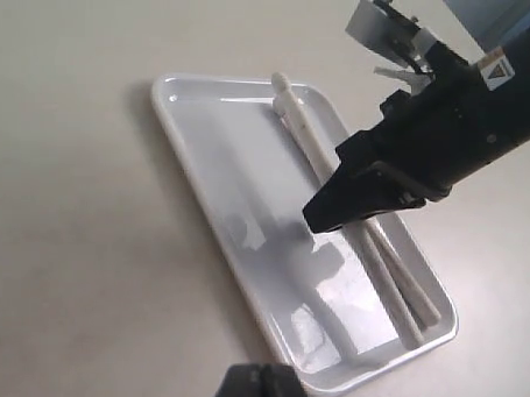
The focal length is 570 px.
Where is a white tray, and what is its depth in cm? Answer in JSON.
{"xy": [308, 290], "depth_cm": 41.2}
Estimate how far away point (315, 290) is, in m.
0.416
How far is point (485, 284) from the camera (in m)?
0.547
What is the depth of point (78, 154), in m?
0.366
